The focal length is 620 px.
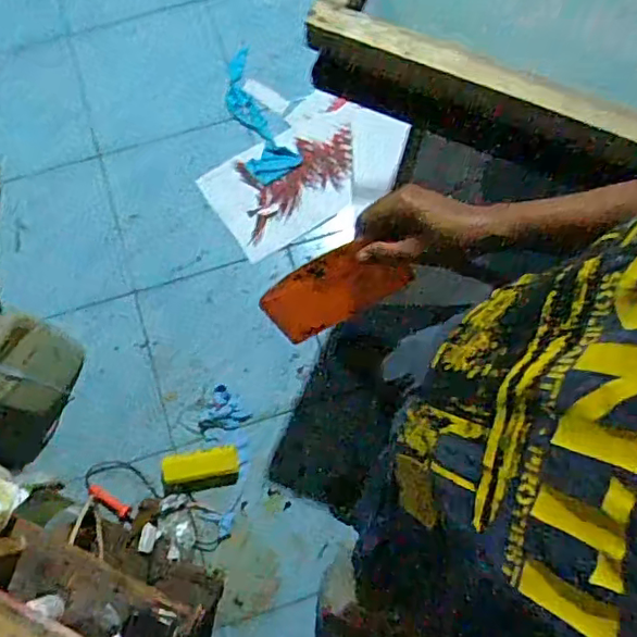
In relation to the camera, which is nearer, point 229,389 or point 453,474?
point 453,474

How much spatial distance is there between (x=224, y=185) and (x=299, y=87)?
12.26 inches

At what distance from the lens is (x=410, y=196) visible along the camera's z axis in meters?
0.558

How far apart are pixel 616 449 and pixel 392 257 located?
332 millimetres

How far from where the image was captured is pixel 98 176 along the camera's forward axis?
5.040 ft

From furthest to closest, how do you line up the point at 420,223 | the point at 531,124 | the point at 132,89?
the point at 132,89, the point at 531,124, the point at 420,223

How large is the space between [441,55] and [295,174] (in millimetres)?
824

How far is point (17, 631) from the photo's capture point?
602 millimetres

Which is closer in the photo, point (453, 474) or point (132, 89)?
point (453, 474)

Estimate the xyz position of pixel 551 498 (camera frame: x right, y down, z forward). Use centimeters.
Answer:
(10.4, 8.0, 27.9)

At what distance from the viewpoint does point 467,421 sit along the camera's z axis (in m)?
0.363

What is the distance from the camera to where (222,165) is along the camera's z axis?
156.7cm

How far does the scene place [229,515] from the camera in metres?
1.355

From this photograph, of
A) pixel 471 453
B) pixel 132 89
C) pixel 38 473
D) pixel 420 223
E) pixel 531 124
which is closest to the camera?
pixel 471 453

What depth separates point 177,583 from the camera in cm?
128.3

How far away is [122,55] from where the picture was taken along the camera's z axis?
57.57 inches

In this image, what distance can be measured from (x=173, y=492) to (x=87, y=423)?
251 millimetres

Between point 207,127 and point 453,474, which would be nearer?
point 453,474

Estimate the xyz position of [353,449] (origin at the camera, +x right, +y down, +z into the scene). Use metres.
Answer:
(0.080, 0.300, 1.424)

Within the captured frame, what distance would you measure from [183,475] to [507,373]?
1.127 meters

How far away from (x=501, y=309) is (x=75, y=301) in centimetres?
124.3

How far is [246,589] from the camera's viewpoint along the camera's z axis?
132.7cm

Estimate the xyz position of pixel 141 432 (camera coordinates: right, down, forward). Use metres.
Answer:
(-0.405, 0.260, 1.413)
